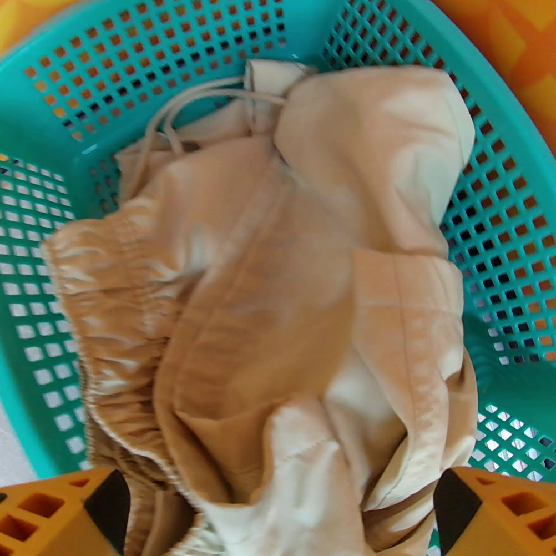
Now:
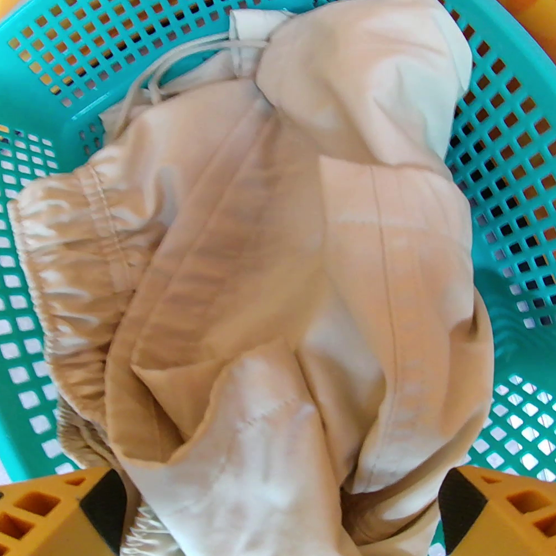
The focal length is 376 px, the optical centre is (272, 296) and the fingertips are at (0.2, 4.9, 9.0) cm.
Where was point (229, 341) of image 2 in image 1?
[255, 387]
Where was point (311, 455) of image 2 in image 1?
[337, 484]
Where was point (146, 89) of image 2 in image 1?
[162, 132]
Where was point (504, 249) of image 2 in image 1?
[485, 299]
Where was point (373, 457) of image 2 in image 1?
[389, 487]
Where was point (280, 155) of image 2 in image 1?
[297, 217]
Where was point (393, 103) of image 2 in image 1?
[407, 186]
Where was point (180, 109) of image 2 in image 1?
[204, 165]
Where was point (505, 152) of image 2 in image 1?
[493, 219]
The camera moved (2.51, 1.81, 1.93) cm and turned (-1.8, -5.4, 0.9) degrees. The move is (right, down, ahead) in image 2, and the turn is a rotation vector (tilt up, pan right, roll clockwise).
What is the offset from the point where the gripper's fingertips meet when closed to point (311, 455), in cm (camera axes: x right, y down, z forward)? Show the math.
In image 1: (337, 484)
Lens distortion: too large to triangulate
Depth: about 8.9 cm
Right of the camera: about 1.0 cm
Down from the camera: about 4.1 cm
From the fingertips = (right, down, depth) - fingertips = (1.0, 4.1, 8.9) - (0.2, 4.9, 9.0) = (0.8, -0.8, -0.1) cm
Between the fingers? yes
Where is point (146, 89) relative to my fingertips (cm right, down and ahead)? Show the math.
In image 1: (162, 132)
Lens distortion: too large to triangulate
Depth: about 18.9 cm
Right of the camera: about -7.7 cm
Down from the camera: about -12.6 cm
From the fingertips = (right, down, depth) - fingertips = (-7.7, -12.6, 18.9) - (0.2, 4.9, 9.0) = (-7.9, -17.5, 9.9) cm
Between the fingers? no
